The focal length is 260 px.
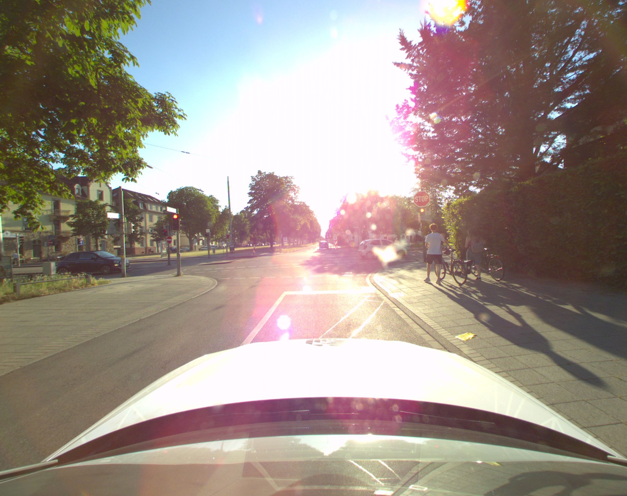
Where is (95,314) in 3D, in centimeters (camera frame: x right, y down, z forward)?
(-471, 141, 583)

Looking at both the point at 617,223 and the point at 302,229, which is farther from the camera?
the point at 302,229

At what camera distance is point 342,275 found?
1144cm

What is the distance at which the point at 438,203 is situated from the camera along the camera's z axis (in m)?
37.4

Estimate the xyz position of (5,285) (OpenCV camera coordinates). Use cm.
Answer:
(-1115, 131, 986)

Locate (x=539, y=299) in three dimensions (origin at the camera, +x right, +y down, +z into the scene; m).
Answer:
(4.75, 1.05, 5.26)

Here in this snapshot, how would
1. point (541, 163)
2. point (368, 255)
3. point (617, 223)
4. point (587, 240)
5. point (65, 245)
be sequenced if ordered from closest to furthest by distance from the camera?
point (617, 223) < point (587, 240) < point (541, 163) < point (368, 255) < point (65, 245)

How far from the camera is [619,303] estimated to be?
14.8ft

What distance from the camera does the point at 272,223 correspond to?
138 feet

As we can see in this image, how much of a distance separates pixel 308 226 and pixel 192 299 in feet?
228

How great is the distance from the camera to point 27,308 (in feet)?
21.4

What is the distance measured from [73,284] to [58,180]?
3555mm

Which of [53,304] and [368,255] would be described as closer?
[53,304]

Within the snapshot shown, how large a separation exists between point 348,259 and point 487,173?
34.6 feet

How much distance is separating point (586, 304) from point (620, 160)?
9.62 ft

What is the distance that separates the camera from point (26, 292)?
25.6 ft

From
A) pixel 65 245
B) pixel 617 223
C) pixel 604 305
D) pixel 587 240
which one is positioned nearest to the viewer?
pixel 604 305

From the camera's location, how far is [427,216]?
37.2 m

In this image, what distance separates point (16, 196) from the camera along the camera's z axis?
29.2 ft

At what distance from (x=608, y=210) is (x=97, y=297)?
502 inches

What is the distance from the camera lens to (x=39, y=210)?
8749 millimetres

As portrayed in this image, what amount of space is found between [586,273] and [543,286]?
88 centimetres

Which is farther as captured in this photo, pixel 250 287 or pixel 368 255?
pixel 368 255
